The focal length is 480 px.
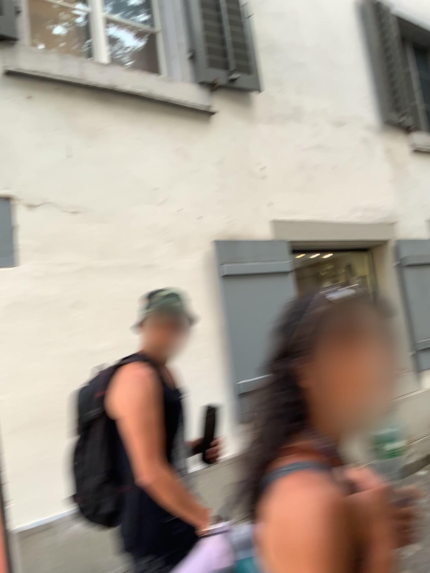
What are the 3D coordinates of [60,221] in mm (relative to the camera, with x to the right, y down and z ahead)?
(-867, -353, 2674)

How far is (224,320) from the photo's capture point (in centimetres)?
314

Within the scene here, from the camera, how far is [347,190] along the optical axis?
416 cm

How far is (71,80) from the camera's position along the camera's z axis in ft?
9.20

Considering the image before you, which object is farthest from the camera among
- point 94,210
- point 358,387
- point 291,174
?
point 291,174

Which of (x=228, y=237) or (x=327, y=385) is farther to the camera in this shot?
(x=228, y=237)

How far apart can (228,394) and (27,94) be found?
6.99ft

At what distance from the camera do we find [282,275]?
11.5 feet

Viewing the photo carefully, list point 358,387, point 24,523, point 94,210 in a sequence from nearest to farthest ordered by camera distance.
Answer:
point 358,387
point 24,523
point 94,210

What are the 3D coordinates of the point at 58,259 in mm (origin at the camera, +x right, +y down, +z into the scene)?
(-865, -138, 2629)

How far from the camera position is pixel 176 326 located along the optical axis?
180 cm

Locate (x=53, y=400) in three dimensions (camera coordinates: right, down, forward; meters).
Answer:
(-0.84, 0.60, 2.49)

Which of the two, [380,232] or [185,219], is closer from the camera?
[185,219]

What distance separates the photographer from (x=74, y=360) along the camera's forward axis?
2590 mm

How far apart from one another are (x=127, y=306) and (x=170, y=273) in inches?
14.3

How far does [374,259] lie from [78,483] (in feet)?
12.0

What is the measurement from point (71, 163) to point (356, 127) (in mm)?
2796

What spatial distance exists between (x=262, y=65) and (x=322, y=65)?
0.77 meters

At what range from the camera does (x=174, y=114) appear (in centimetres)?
322

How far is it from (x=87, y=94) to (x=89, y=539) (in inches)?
97.0

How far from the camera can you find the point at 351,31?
464 cm

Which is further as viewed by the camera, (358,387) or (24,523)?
(24,523)

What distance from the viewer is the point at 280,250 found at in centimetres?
349
